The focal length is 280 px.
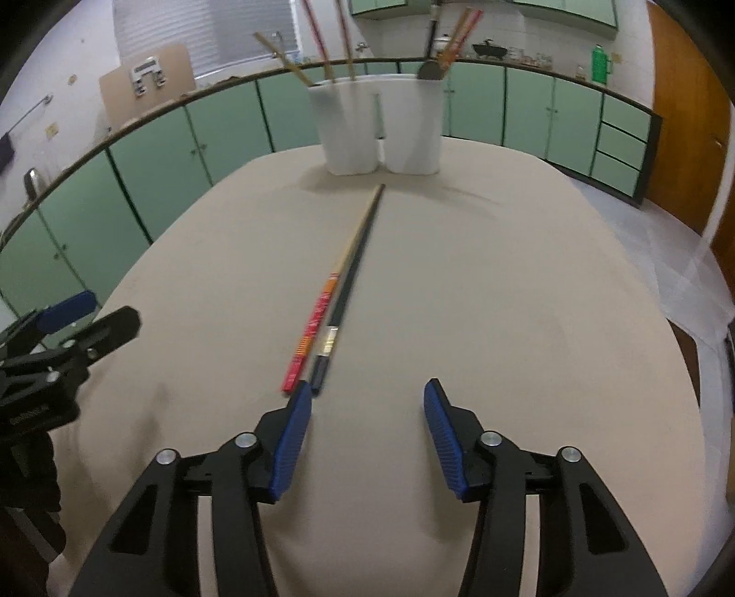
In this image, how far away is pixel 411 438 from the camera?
0.116 metres

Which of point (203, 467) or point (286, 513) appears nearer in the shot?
point (203, 467)

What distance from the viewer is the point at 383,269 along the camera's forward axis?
7.53 inches

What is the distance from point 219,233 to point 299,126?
1.590 metres

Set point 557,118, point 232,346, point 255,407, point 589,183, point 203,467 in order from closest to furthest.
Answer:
point 203,467
point 255,407
point 232,346
point 557,118
point 589,183

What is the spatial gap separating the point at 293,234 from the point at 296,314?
0.097m

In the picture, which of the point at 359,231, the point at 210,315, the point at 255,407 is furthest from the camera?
the point at 359,231

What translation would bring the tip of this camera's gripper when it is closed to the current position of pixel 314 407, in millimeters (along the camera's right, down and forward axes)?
(-27, 10, 2)

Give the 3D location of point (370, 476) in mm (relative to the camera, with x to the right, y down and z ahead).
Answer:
(1, 70, 106)

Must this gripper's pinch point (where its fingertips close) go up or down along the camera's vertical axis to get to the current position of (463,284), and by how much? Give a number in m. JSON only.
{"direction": "up", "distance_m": 0.055}

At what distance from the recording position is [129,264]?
1.033 m

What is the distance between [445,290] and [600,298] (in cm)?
12.0

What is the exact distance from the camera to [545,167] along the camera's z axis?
0.311m

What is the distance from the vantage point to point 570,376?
0.121 metres

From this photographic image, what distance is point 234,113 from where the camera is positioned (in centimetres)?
109.0

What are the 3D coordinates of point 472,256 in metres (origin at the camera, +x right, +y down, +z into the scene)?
(0.075, -0.041, 0.192)

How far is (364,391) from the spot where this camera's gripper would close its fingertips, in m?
0.006

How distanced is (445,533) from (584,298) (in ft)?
0.556

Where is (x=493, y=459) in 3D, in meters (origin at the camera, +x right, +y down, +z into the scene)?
(0.036, 0.042, 0.068)

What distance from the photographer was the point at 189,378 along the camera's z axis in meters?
0.148

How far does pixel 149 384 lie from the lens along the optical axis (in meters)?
0.146

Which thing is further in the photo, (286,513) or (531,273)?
(531,273)

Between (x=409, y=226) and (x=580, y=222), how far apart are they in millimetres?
183

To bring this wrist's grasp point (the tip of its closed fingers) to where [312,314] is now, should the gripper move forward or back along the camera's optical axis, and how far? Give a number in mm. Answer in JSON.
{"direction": "forward", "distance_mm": 37}

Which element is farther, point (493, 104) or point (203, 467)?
point (493, 104)

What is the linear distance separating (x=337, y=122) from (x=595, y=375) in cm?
32.4

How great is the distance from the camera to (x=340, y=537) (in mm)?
89
